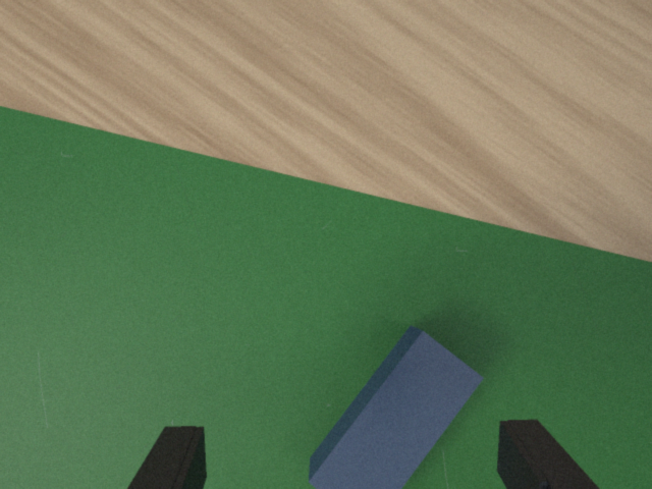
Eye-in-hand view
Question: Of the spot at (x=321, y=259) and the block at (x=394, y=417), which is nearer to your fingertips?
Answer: block at (x=394, y=417)

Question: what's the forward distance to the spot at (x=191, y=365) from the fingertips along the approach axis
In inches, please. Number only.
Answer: 3.6

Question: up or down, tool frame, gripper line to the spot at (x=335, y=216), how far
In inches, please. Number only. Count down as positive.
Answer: -1.8

